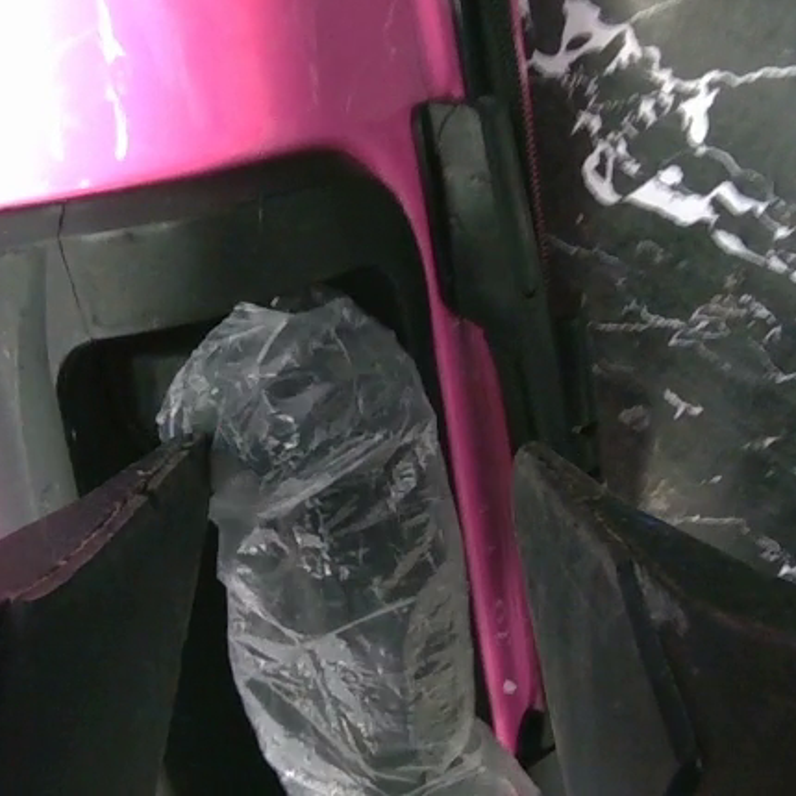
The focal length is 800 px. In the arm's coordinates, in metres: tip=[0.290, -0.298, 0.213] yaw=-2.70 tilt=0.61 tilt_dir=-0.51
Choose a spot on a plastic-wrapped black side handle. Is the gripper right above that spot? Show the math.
Plastic-wrapped black side handle: at (323, 517)
Going straight down, the gripper lands at: (357, 454)
Gap right in the image ~ 0.001 m
Gap up in the image ~ -0.004 m
Image right, in the arm's axes = (cos(yaw), sin(yaw)) = (cos(-2.70), sin(-2.70)) = (-0.904, -0.427)
Image up, in the arm's axes = (-sin(yaw), cos(yaw)) = (0.427, -0.904)
Move = gap right * image right + gap up * image up = 0.001 * (-0.904, -0.427) + (-0.004) * (0.427, -0.904) = (-0.003, 0.003) m
New position = tip + move = (0.290, -0.298) + (-0.003, 0.003) = (0.287, -0.295) m
Distance to move = sqrt((-0.003)**2 + 0.003**2) = 0.004 m
Lined up (within 0.02 m)? 0.004 < 0.02, so yes
